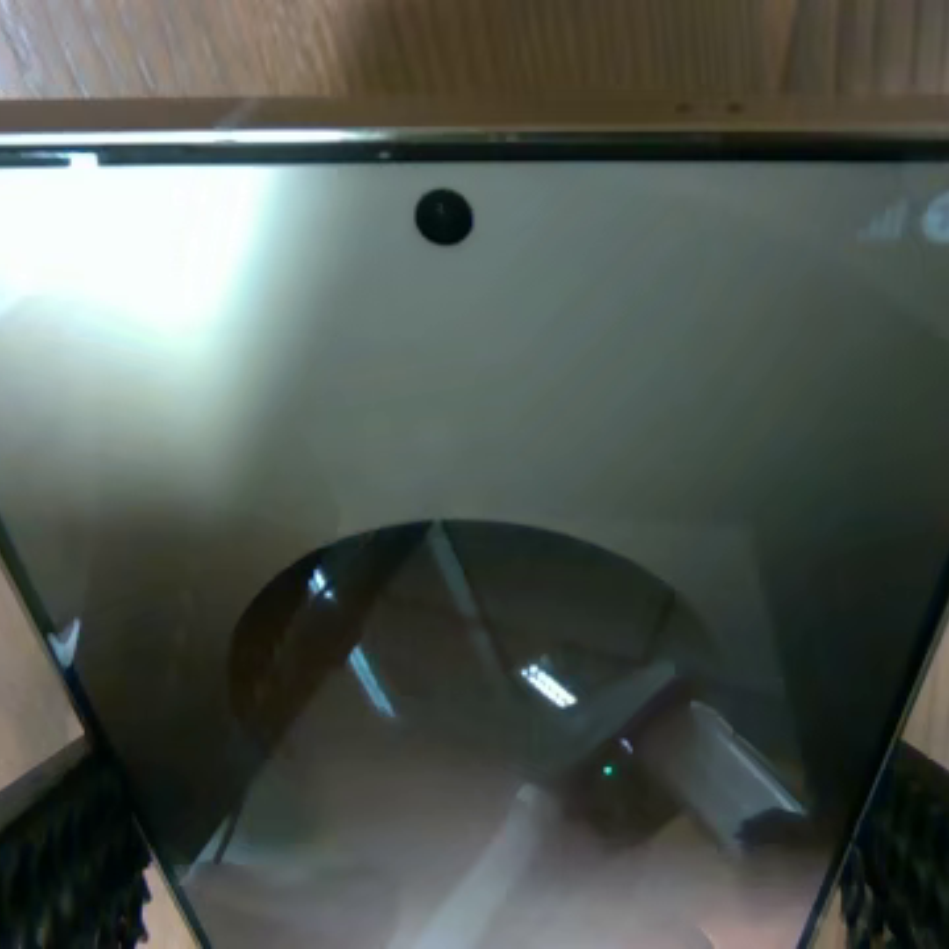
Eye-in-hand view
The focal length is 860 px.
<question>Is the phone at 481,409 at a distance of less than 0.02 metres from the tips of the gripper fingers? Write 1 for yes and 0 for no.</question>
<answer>0</answer>
